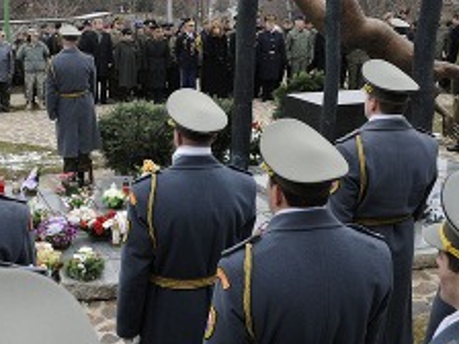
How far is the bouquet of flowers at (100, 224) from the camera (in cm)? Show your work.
Edge pixels: (79, 225), (116, 213)
Actual size: about 38.4 cm
Size in pixels = sqrt((116 - 79)^2 + (225 - 213)^2) = 39 px
Focal length: about 760 px
Distance from the camera = focal length * actual size / size in pixels = 760 * 38.4 / 39 = 748.3 cm
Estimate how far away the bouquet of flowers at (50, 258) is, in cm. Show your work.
Edge pixels: (49, 243), (49, 272)
Actual size: about 25.7 cm
Size in pixels = 272 - 243 = 29 px
Distance from the camera = focal length * actual size / size in pixels = 760 * 25.7 / 29 = 673.5 cm
